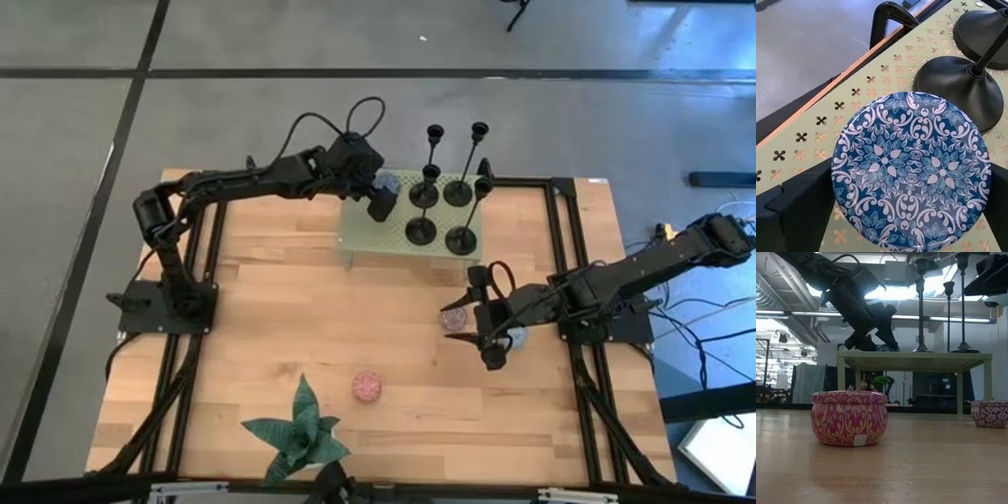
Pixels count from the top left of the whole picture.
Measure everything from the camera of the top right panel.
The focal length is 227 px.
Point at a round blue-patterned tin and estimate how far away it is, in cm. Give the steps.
Location: (911, 168)
Edges: (831, 171), (990, 171)
Size in pixels = 990 - 831 = 159 px
Actual size ≈ 5.8 cm
Distance = focal length × actual size / size in pixels = 227 × 5.8 / 159 = 8.3 cm
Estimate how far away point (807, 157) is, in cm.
13.3
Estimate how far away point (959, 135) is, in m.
0.085
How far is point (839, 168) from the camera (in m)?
0.083
